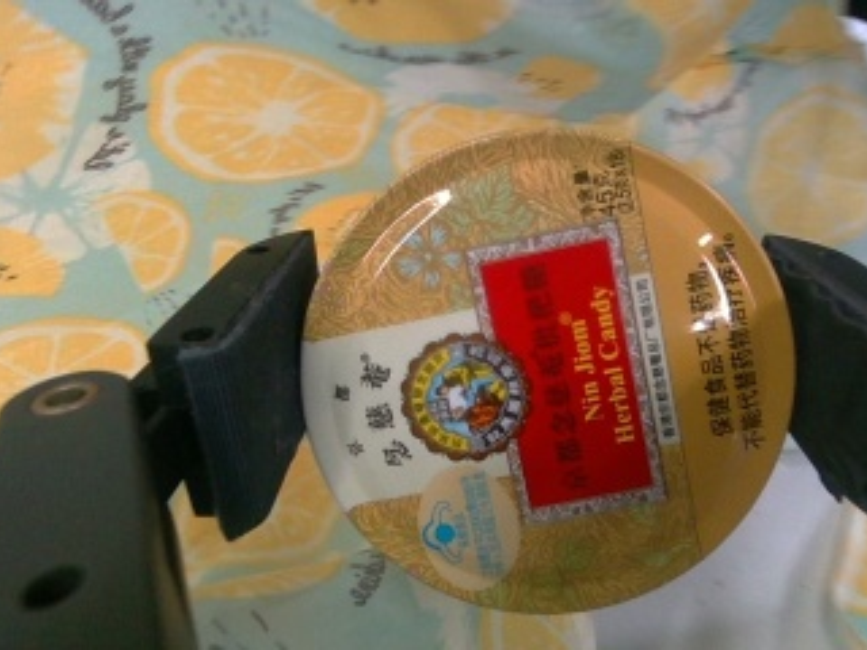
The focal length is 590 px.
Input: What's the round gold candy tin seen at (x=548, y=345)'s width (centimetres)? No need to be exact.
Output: That'd be about 8 centimetres.
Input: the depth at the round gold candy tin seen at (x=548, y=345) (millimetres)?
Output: Close to 93 millimetres.
